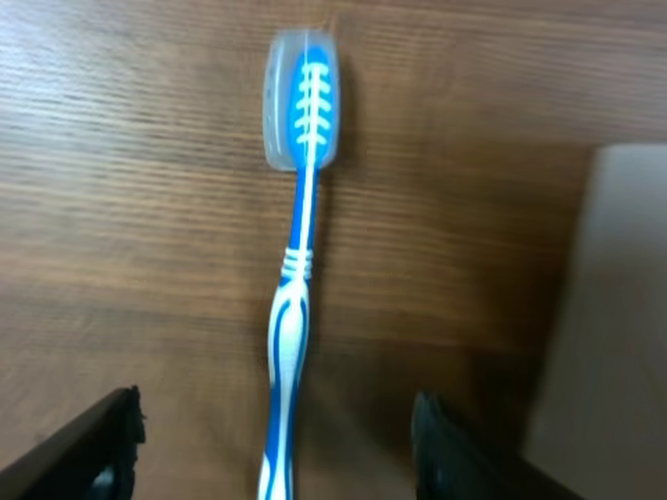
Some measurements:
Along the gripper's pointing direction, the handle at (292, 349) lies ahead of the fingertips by 0.044 m.
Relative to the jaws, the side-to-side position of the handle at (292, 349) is 0.005 m to the right.
